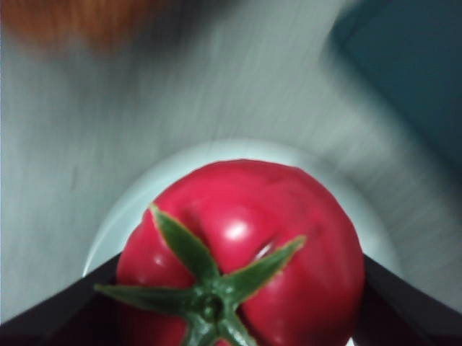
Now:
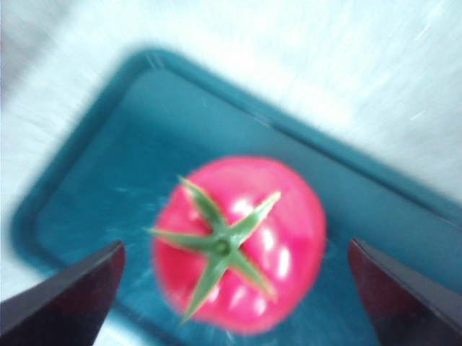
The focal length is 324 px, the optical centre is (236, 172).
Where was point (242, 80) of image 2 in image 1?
out of view
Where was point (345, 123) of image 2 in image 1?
out of view
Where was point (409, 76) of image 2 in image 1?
out of view
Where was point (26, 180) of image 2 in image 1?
out of view
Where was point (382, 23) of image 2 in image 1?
out of view
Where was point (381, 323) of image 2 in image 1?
on the gripper
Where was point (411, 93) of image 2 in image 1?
out of view
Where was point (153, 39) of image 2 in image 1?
out of view
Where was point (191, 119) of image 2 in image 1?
out of view
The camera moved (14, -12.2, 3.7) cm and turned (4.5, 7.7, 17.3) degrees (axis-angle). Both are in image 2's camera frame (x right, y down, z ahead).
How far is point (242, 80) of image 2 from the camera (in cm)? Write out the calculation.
Same point in image 1: out of view, so can't triangulate
Depth ≈ 21.0 cm
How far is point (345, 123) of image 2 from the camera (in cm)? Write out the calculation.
Same point in image 1: out of view, so can't triangulate
Depth ≈ 20.1 cm
